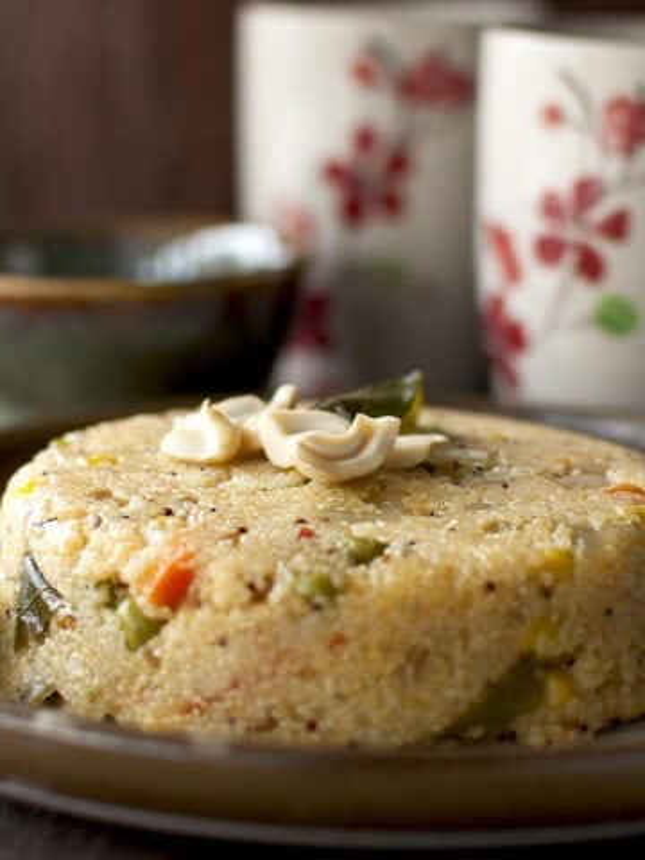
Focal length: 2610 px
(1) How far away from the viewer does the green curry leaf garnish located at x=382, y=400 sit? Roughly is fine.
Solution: Looks like 0.44 m.
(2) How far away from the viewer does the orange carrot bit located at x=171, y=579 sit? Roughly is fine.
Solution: Looks like 0.39 m.
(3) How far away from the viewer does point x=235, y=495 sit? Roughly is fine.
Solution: Looks like 0.42 m.
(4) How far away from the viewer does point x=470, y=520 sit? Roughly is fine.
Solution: Looks like 0.40 m.
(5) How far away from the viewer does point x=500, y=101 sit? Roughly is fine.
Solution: Looks like 0.56 m.
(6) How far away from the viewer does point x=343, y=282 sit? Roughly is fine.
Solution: Looks like 0.63 m.
